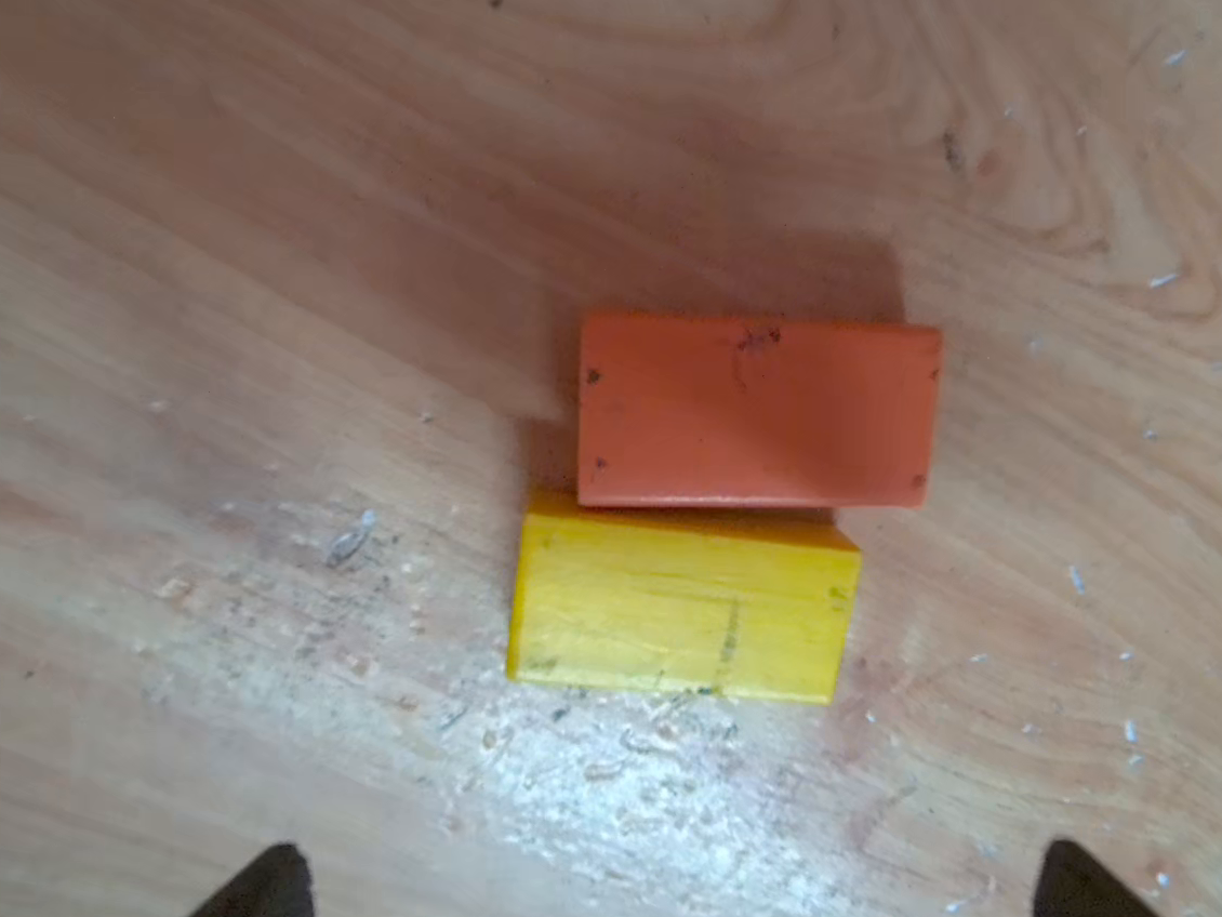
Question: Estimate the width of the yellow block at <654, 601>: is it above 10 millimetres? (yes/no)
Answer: Yes.

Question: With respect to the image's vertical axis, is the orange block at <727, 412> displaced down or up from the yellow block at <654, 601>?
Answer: up

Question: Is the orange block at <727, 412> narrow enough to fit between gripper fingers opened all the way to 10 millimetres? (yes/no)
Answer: No.

